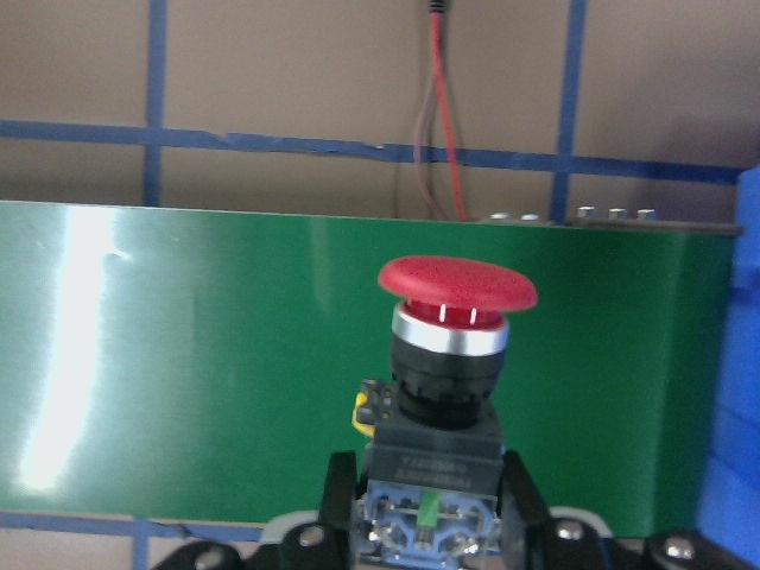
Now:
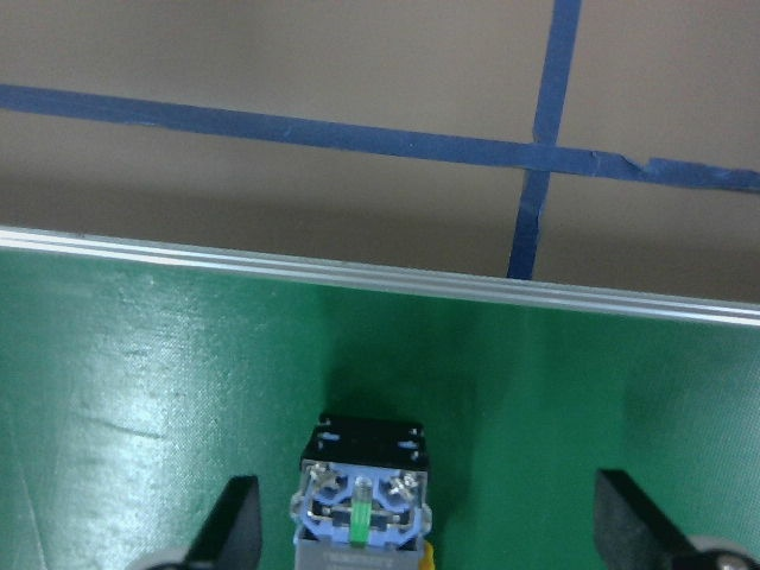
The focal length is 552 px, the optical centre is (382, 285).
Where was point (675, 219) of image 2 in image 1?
[249, 173]
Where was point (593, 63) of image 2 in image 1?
[180, 73]
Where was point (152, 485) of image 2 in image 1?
out of view
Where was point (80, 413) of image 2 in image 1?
out of view
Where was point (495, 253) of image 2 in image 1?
[131, 202]
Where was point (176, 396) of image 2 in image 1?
out of view
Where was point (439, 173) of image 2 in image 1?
[88, 149]
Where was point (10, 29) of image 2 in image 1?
out of view
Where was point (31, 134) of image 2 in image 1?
out of view
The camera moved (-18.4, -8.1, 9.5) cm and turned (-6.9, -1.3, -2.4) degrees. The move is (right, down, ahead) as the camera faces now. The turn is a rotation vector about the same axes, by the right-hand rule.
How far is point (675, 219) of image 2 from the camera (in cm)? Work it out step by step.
In image 1: (249, 173)
Lens distortion: small
With the camera's turn undone = (249, 173) rotated by (6.9, 1.3, 2.4) degrees = (264, 97)
Shift in x = 264 - 675 = -411 px
Pixels from centre = 264 - 382 = -118 px
Depth = (focal length * move right - pixels from centre * move ahead) / shift = (552 * (-18.4) - (-118) * 9.5) / (-411) = (-10156.8 - (-1121)) / (-411) = -9035.8 / (-411) = 22.0 cm
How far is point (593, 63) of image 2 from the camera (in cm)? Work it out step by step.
In image 1: (180, 73)
Lens distortion: small
With the camera's turn undone = (180, 73) rotated by (6.9, 1.3, 2.4) degrees = (194, -14)
Shift in x = 194 - 593 = -399 px
Pixels from centre = 194 - 382 = -188 px
Depth = (focal length * move right - pixels from centre * move ahead) / shift = (552 * (-18.4) - (-188) * 9.5) / (-399) = (-10156.8 - (-1786)) / (-399) = -8370.8 / (-399) = 21.0 cm
